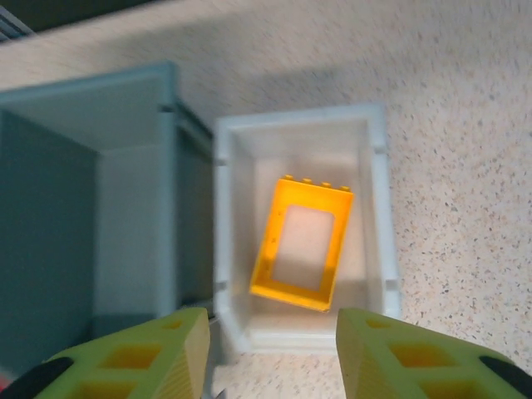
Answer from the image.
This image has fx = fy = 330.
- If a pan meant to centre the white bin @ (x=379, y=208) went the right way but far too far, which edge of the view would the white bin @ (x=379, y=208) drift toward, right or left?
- Left.
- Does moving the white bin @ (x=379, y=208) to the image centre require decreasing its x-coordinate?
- Yes.
